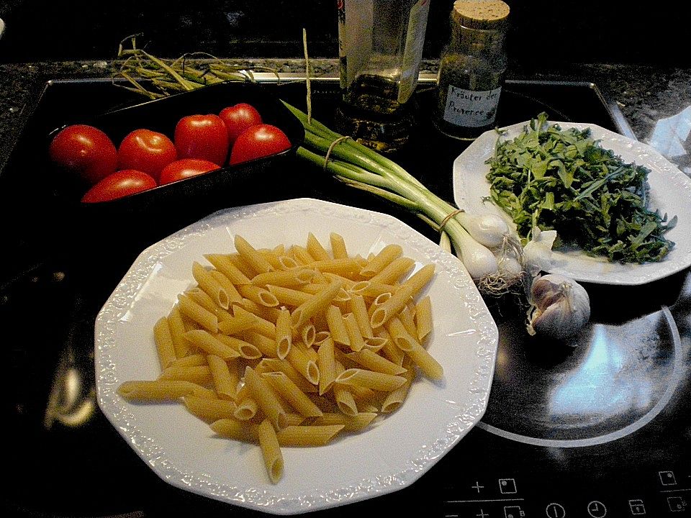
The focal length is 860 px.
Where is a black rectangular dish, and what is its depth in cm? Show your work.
Location: (190, 187)
Edges: (54, 187), (300, 124)
Apparent span = sqrt((300 - 54)**2 + (187 - 124)**2) = 254 px
True span ~ 21.3 cm
Distance = focal length * true span / apparent span = 860 * 21.3 / 254 = 72.1 cm
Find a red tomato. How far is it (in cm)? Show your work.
Location: (119, 185)
Edges: (82, 197), (151, 177)
Apparent span = sqrt((151 - 82)**2 + (197 - 177)**2) = 72 px
True span ~ 5.7 cm
Distance = focal length * true span / apparent span = 860 * 5.7 / 72 = 68.1 cm
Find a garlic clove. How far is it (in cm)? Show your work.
Location: (540, 250)
Edges: (534, 273), (544, 230)
Apparent span = sqrt((544 - 534)**2 + (273 - 230)**2) = 44 px
True span ~ 3.5 cm
Distance = focal length * true span / apparent span = 860 * 3.5 / 44 = 68.4 cm
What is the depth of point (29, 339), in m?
0.630
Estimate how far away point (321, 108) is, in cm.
85.9
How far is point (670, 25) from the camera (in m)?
0.988
